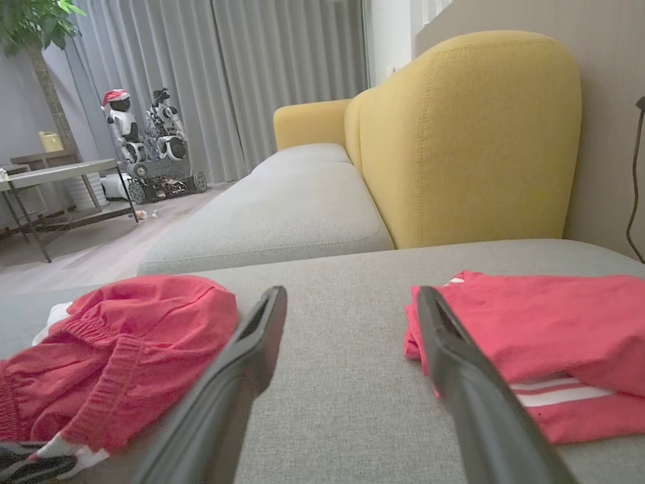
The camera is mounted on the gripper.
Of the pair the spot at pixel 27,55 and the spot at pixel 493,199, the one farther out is the spot at pixel 27,55.
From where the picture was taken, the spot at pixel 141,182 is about 126.0 inches away.
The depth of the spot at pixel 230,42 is 134.5 inches.
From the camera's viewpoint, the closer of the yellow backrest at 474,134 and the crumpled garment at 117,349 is the crumpled garment.
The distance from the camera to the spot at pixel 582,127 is 22.1 inches.
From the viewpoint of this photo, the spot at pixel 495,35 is 21.5 inches away.
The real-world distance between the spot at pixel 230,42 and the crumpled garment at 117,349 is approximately 151.3 inches.
